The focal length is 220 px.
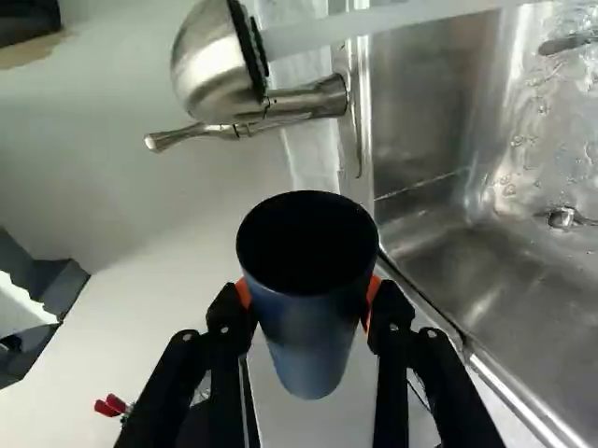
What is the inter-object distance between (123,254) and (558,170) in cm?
72.4

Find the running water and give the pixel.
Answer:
(402,16)

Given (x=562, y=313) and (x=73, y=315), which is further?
(x=73, y=315)

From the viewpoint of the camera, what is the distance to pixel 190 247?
472 mm

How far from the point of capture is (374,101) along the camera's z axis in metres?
0.30

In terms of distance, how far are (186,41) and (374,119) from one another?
0.856ft

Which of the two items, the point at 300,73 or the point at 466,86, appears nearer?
the point at 466,86

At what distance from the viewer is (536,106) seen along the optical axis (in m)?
0.29

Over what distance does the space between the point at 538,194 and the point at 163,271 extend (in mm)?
682

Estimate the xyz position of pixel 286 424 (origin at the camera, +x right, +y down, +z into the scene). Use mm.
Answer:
(-38, 351, 410)

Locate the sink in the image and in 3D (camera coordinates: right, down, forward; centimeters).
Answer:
[522,388], at (22.8, 16.4, 22.8)

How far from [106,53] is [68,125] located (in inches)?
4.64

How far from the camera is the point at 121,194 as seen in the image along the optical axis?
0.38 meters

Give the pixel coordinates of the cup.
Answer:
[310,331]

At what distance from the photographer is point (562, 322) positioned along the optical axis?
25.9 cm

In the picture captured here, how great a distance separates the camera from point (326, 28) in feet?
0.36

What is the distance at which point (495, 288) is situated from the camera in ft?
1.03

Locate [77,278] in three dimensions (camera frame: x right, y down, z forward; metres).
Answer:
(-0.421, 0.082, 0.402)

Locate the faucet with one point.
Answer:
(213,71)

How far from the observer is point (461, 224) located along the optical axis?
40.8 centimetres

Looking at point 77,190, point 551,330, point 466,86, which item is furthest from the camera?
point 77,190
